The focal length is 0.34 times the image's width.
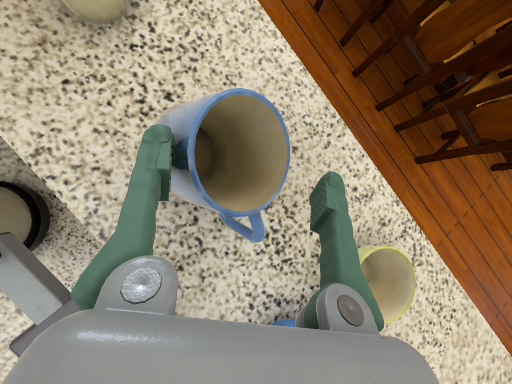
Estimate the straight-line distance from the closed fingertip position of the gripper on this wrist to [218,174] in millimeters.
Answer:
118

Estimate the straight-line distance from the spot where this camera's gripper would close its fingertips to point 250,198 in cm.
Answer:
4.3

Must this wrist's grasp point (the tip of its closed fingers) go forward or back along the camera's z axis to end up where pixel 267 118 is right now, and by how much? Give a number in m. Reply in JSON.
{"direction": "forward", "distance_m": 0.022}

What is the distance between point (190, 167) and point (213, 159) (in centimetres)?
14.9

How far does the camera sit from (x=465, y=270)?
71.64 inches

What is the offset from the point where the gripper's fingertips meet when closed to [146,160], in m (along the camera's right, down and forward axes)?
(-0.049, 0.002, -0.041)

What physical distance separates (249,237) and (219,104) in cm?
12.7

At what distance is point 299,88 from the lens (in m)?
0.292

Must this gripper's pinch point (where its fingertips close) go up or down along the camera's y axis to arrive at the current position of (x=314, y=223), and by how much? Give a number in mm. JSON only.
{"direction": "down", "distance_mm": 36}

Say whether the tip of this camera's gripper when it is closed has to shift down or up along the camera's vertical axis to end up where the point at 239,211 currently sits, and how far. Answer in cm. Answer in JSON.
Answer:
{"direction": "down", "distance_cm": 3.1}

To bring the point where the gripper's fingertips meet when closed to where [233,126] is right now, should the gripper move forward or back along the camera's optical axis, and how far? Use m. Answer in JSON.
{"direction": "forward", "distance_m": 0.071}

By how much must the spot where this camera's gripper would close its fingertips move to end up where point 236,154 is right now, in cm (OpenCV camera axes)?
(-1.9, -2.7, 9.4)

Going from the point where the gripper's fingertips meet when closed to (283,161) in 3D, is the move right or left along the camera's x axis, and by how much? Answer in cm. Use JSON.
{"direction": "right", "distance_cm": 2.8}

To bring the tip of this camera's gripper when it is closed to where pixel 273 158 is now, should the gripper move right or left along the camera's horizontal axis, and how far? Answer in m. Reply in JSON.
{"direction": "right", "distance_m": 0.020}

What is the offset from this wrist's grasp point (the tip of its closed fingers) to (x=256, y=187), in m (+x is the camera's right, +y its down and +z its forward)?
(0.004, 0.013, 0.047)

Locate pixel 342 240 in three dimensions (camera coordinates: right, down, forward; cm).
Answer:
(4.1, 2.3, 9.2)

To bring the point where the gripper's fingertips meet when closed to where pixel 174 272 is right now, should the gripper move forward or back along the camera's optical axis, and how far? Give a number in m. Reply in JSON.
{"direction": "back", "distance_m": 0.079}

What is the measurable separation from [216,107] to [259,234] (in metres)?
0.124

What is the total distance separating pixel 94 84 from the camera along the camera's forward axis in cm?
23.7

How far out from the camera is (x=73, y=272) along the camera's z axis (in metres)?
0.453
